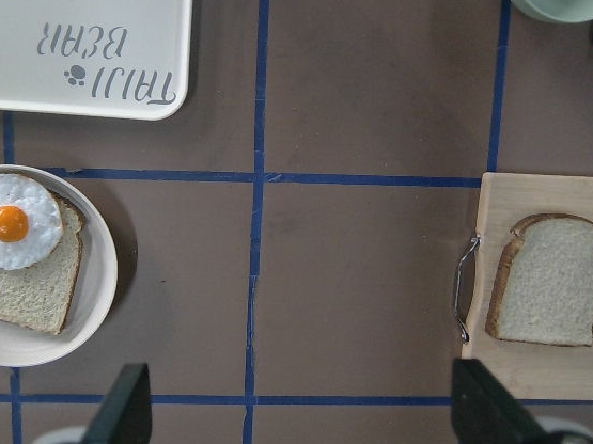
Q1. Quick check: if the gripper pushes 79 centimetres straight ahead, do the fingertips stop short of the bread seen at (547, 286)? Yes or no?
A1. No

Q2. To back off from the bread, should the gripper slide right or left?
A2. left

